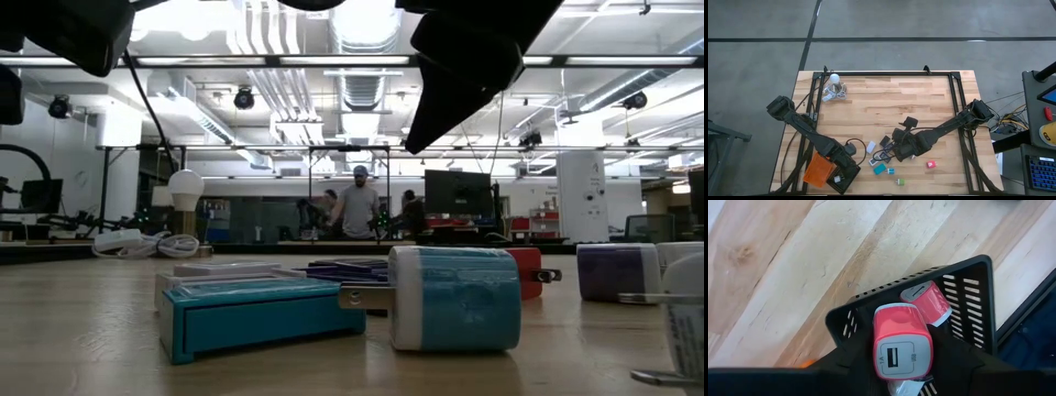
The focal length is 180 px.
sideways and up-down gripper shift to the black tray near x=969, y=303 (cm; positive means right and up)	[6, 0]
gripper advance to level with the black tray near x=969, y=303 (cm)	4
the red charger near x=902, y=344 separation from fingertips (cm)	3
